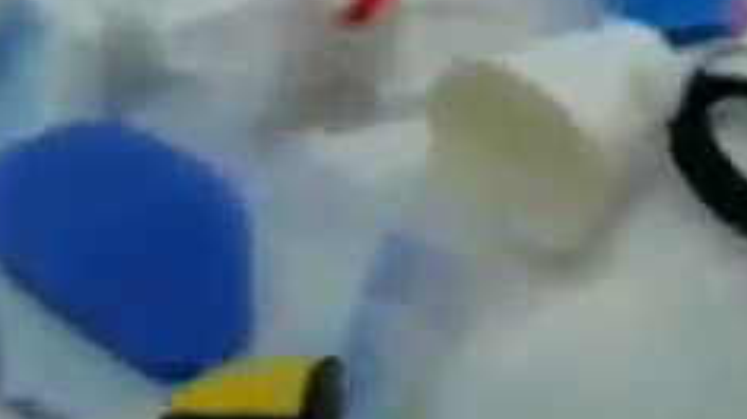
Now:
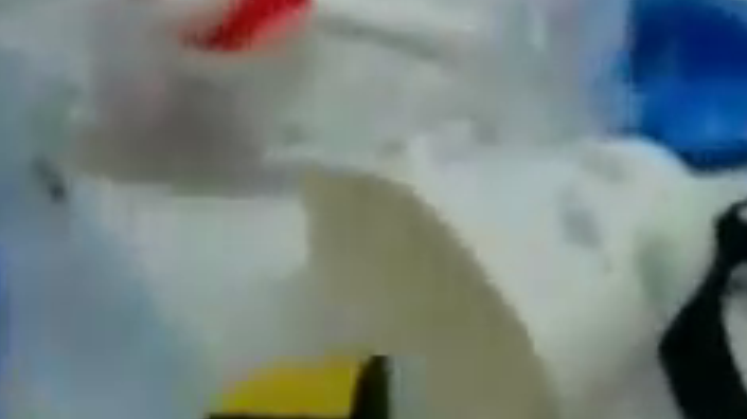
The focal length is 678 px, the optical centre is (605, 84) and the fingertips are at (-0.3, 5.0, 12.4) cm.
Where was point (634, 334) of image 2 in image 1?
[647, 149]
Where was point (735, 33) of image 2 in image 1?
out of view
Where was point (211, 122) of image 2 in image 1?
[351, 79]
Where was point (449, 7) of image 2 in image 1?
out of view
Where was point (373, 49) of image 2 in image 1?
[438, 7]
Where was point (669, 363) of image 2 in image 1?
[680, 164]
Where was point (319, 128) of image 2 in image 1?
[415, 68]
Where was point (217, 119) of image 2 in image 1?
[355, 77]
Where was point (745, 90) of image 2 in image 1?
out of view
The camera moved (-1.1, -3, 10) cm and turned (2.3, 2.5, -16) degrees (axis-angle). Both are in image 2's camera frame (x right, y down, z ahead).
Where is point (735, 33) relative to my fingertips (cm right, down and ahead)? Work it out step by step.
Same point in image 1: out of view, so can't triangulate
Depth ≈ 28.7 cm
Right of the camera = (x - centre x) · depth / focal length = (735 - 605) · 28.7 / 678 = 5.5 cm
Down from the camera = (y - centre y) · depth / focal length = (33 - 84) · 28.7 / 678 = -2.2 cm
Offset = (right, down, depth) - fingertips = (5.5, -2.2, 28.7) - (-0.3, 5.0, 12.4) = (5.8, -7.2, 16.3) cm
Between the fingers? no
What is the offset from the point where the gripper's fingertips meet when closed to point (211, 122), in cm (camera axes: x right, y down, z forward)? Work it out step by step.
Same point in image 1: (351, 79)
Lens distortion: too large to triangulate
Depth ≈ 13.8 cm
Right of the camera ≈ -9.1 cm
Down from the camera ≈ 0.9 cm
Offset = (right, down, depth) - fingertips = (-9.1, 0.9, 13.8) - (-0.3, 5.0, 12.4) = (-8.8, -4.1, 1.4) cm
Between the fingers? no
